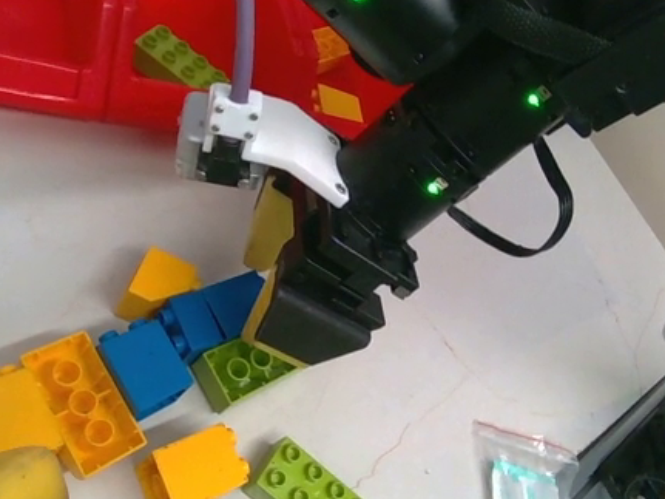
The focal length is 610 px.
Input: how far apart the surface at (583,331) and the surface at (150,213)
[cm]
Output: Just about 40.0 centimeters.
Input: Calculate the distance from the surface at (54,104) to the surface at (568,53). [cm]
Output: Straight line: 28.3 centimeters.
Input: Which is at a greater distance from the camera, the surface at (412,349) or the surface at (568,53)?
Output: Farther: the surface at (412,349)
